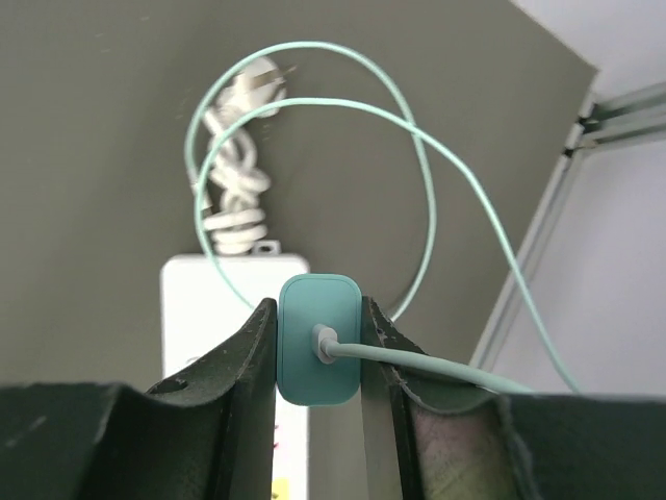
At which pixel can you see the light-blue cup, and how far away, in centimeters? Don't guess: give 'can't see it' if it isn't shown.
can't see it
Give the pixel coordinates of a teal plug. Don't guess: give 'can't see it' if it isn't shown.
(311,354)
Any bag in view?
no
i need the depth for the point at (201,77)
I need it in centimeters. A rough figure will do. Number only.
23
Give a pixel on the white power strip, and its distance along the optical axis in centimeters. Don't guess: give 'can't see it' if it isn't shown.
(213,313), 22 centimetres
